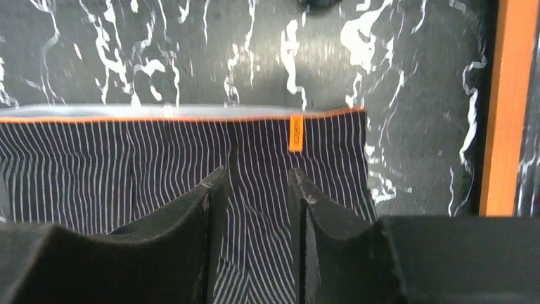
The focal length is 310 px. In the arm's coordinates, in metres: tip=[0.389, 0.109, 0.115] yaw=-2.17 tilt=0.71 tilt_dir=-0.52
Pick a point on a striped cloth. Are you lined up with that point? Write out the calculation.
Striped cloth: at (97, 169)
Where the gripper would land if it went straight down: (269, 141)
Error right in the image ~ -0.148 m
Error up in the image ~ -0.027 m
Image right, in the arm's axes = (cos(yaw), sin(yaw)) = (cos(-2.17), sin(-2.17)) = (-0.564, -0.826)
Image up, in the arm's axes = (-sin(yaw), cos(yaw)) = (0.826, -0.564)
Move = error right * image right + error up * image up = -0.148 * (-0.564, -0.826) + (-0.027) * (0.826, -0.564) = (0.061, 0.137) m
Goal = tip + move = (0.389, 0.109) + (0.061, 0.137) = (0.450, 0.246) m
Length of the move = sqrt(0.061**2 + 0.137**2) = 0.150 m
Lined up (within 0.02 m)? 0.150 >= 0.02, so no
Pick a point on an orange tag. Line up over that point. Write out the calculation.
Orange tag: at (295, 134)
Where the gripper would land if it went straight down: (269, 141)
Error right in the image ~ 0.020 m
Error up in the image ~ 0.005 m
Image right, in the arm's axes = (cos(yaw), sin(yaw)) = (cos(-2.17), sin(-2.17)) = (-0.564, -0.826)
Image up, in the arm's axes = (-sin(yaw), cos(yaw)) = (0.826, -0.564)
Move = error right * image right + error up * image up = 0.020 * (-0.564, -0.826) + 0.005 * (0.826, -0.564) = (-0.007, -0.019) m
Goal = tip + move = (0.389, 0.109) + (-0.007, -0.019) = (0.382, 0.090) m
Length of the move = sqrt((-0.007)**2 + (-0.019)**2) = 0.02025 m
Already lined up (within 0.02 m)? 0.02025 >= 0.02, so no
